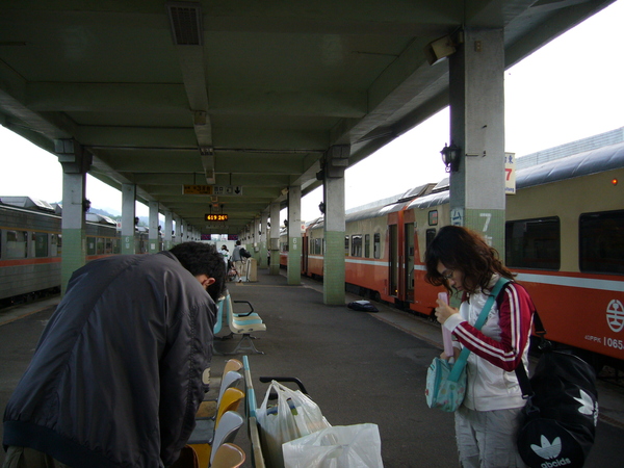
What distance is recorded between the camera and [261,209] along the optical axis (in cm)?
3481

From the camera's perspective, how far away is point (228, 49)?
27.1ft

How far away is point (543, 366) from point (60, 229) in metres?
17.9

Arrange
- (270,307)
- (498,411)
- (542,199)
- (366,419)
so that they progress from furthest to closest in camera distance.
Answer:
(270,307) > (542,199) > (366,419) > (498,411)

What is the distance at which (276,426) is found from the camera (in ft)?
7.58

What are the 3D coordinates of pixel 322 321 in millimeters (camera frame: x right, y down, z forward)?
(248, 1998, 10789)

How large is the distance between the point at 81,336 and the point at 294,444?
99 centimetres

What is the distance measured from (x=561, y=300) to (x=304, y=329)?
16.3ft

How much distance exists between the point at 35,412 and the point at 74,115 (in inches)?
510

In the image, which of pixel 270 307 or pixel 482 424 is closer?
pixel 482 424

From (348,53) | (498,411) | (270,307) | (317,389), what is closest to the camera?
(498,411)

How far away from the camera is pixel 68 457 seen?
151 centimetres

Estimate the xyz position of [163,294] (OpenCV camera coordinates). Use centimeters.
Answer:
(-52, 21, 167)

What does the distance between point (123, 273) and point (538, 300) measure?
6.65 meters

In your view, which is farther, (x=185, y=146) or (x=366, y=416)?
(x=185, y=146)

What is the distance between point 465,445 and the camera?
2.42 meters

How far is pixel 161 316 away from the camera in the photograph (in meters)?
1.65

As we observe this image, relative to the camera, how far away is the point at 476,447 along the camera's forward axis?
7.85 ft

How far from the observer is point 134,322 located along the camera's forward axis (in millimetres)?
1596

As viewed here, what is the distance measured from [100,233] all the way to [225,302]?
1459cm

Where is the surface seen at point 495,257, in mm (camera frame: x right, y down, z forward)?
(938, 120, 2426)

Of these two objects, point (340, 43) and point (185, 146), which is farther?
point (185, 146)

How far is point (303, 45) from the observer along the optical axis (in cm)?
812
